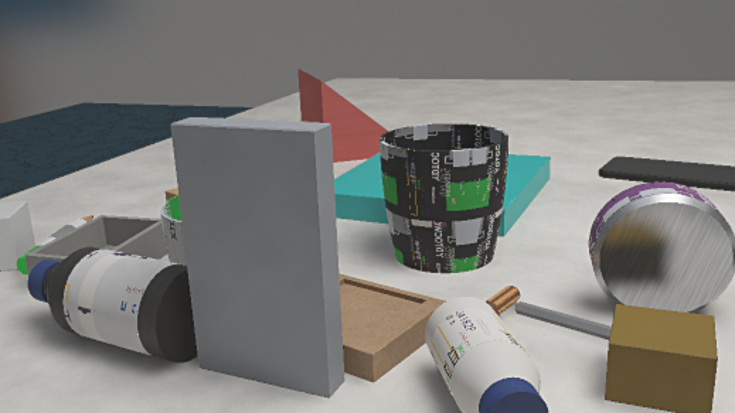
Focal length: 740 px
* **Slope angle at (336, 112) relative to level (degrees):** 90°
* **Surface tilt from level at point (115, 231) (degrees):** 90°
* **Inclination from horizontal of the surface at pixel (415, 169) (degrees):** 88°
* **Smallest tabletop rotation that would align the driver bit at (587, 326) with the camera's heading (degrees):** 50°
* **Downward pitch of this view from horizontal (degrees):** 18°
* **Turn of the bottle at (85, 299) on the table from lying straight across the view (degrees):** 28°
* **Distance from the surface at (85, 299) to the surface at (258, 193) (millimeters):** 148 millimeters
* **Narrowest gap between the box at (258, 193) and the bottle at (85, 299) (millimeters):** 10 millimeters
